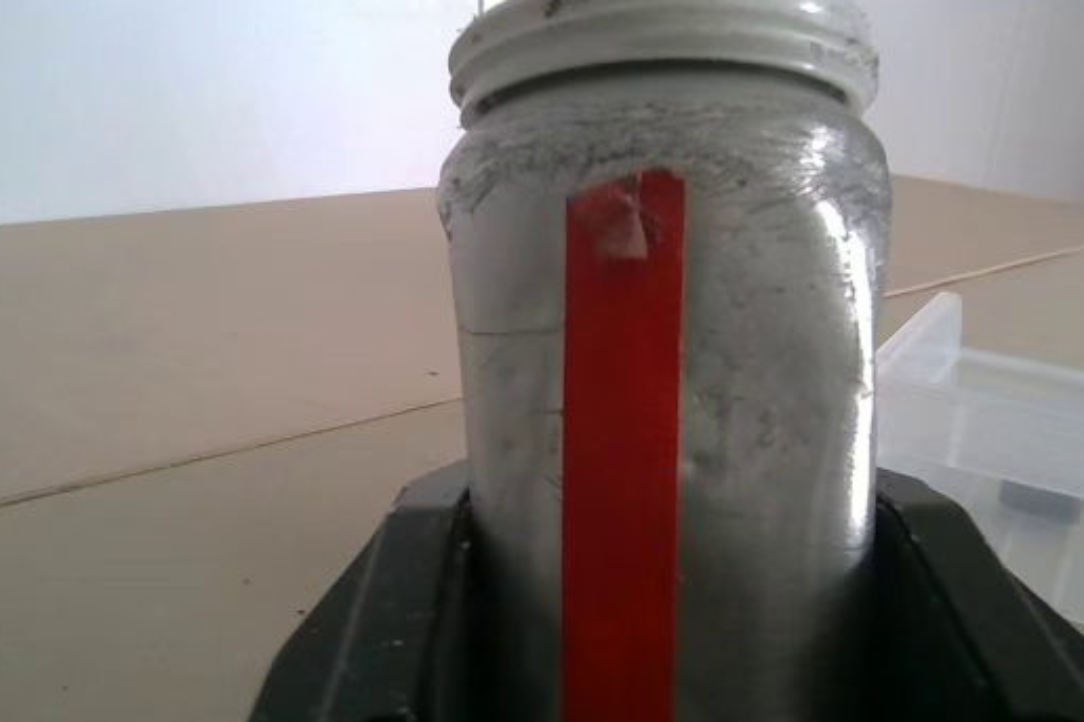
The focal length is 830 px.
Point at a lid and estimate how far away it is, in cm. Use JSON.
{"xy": [689, 11], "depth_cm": 6.5}
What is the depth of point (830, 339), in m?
0.067
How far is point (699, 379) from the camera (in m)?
0.066
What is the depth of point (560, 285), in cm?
6.7
